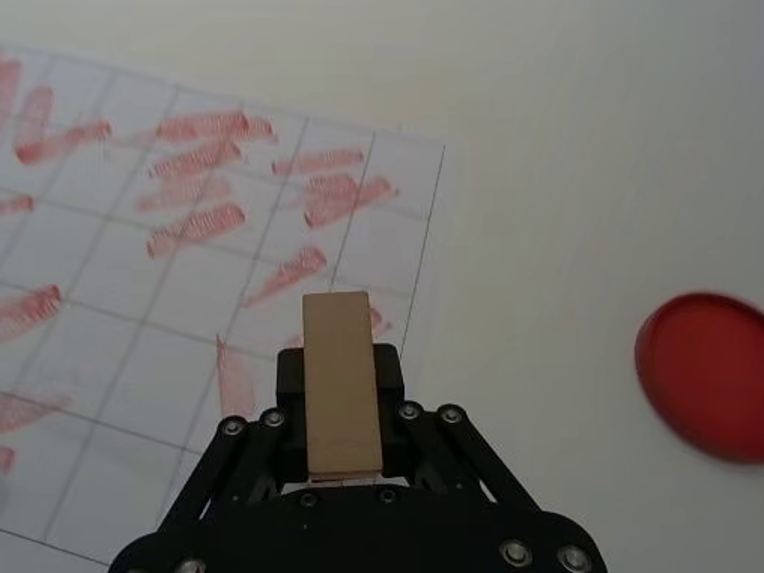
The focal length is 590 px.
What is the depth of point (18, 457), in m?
0.227
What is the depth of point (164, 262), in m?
0.265
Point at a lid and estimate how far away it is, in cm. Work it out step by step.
Pixel: (719, 366)
Edge pixels: (720, 295), (720, 456)
Apparent size = 456 - 295 = 161 px
Physical size ≈ 6.8 cm
Distance from the camera = focal length × physical size / apparent size = 590 × 6.8 / 161 = 24.9 cm
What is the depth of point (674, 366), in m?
0.249
